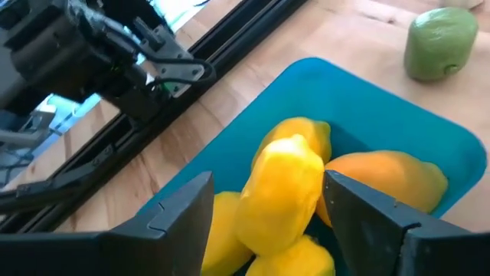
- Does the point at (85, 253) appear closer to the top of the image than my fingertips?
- No.
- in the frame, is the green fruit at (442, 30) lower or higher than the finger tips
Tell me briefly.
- In the frame, the green fruit at (442, 30) appears higher than the finger tips.
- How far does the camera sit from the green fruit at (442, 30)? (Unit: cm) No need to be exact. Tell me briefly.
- Around 17 centimetres.
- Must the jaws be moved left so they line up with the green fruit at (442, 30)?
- no
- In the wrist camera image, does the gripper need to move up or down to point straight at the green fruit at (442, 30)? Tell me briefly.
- Head up to aim at the green fruit at (442, 30).
